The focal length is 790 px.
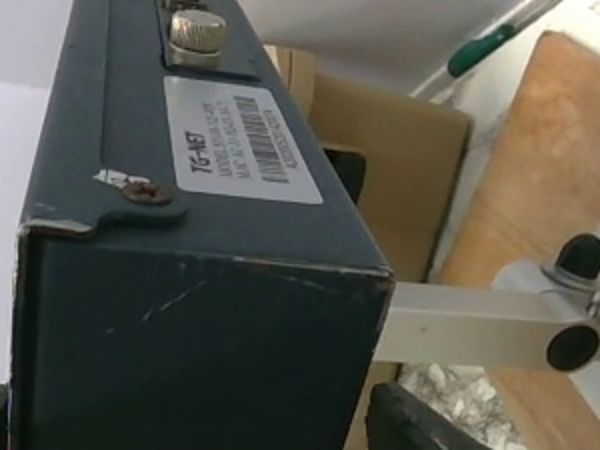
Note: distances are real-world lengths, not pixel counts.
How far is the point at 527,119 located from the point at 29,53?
21.98 inches

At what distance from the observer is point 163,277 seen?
0.086 m

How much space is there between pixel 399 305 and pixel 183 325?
0.949ft

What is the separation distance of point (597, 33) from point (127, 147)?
0.516 m

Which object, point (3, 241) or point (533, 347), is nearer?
point (533, 347)

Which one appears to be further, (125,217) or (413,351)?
(413,351)

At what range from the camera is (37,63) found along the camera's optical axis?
0.905m

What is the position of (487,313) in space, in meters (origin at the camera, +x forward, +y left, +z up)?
(0.384, -0.089, -0.043)

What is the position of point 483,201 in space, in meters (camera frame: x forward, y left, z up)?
(0.638, -0.143, 0.018)

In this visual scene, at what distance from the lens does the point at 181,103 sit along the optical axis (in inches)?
5.15

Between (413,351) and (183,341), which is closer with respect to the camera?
(183,341)

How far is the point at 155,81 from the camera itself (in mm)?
137

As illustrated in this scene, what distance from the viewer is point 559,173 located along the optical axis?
0.543m

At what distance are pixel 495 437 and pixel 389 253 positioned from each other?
7.93 inches

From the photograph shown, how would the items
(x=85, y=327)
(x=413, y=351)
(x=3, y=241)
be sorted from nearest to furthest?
(x=85, y=327), (x=413, y=351), (x=3, y=241)

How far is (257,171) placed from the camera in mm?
114

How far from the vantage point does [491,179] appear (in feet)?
2.084

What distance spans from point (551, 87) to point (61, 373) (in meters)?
0.542

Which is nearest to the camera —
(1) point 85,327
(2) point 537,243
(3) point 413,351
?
(1) point 85,327

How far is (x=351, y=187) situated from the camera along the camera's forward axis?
665 millimetres

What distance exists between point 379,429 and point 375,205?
22.68 inches

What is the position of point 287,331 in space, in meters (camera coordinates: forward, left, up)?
(0.093, 0.002, -0.013)

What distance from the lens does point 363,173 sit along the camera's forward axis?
67.1cm
